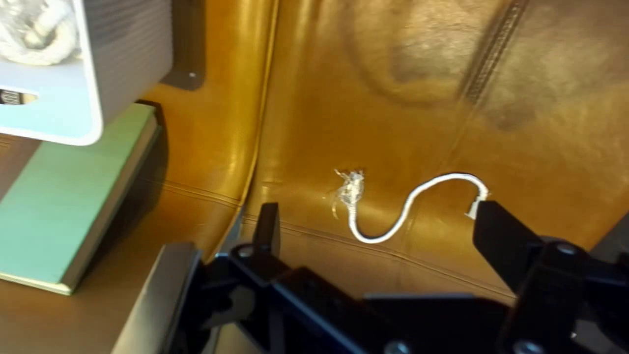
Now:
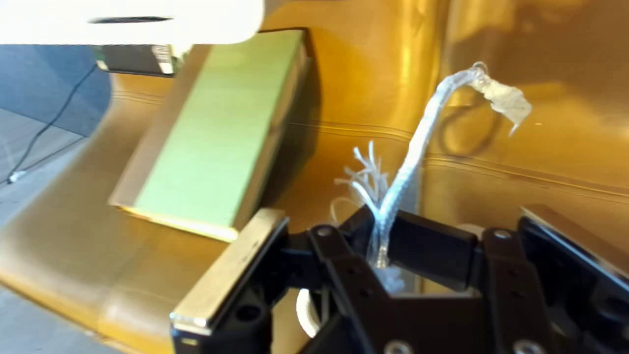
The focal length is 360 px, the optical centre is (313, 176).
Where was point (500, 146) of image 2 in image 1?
[298, 213]
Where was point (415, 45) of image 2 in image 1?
[241, 135]
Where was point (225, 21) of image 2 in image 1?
[69, 127]
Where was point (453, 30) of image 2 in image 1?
[268, 130]
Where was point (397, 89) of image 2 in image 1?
[228, 163]
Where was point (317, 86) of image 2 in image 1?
[163, 150]
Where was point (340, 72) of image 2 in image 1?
[184, 143]
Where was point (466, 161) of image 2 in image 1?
hidden
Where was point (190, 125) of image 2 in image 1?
[33, 181]
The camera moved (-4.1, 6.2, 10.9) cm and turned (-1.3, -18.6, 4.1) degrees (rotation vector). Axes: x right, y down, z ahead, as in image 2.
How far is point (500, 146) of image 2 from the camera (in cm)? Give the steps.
In image 1: (298, 213)
Lens distortion: small
Without the rotation = (298, 213) rotated by (1.3, 18.6, -4.1) degrees = (420, 203)
Disparity in x = 420 - 500 = -80 px
Pixels from centre = 420 - 313 = 107 px
Depth = (focal length · move right - pixels from centre · move ahead) / disparity = (360 · (-4.1) - 107 · 10.9) / (-80) = (-1476 - 1166.3) / (-80) = -2642.3 / (-80) = 33.0 cm
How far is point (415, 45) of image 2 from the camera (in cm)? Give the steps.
In image 1: (241, 135)
Lens distortion: small
Without the rotation = (241, 135) rotated by (1.3, 18.6, -4.1) degrees = (356, 128)
Disparity in y = 128 - 45 = 83 px
Pixels from centre = 128 - 176 = -48 px
Depth = (focal length · move down - pixels from centre · move ahead) / disparity = (360 · 6.2 - (-48) · 10.9) / 83 = (2232 - (-523.2)) / 83 = 2755.2 / 83 = 33.2 cm
